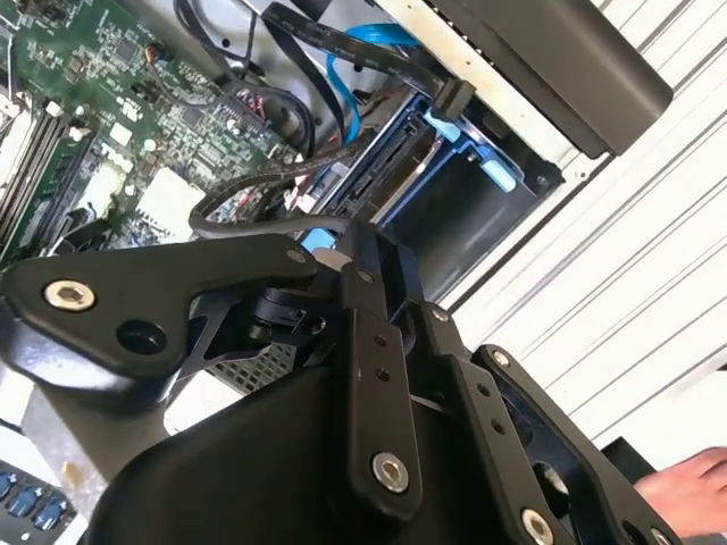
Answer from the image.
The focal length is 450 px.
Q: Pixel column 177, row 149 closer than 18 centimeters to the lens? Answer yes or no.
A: No
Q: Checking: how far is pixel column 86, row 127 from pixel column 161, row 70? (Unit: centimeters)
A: 7.6 centimeters
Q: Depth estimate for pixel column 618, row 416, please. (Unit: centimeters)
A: 41.4 centimeters
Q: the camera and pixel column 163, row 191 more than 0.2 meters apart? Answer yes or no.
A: Yes
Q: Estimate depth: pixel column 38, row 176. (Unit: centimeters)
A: 34.3 centimeters
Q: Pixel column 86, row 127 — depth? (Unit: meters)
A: 0.338 meters
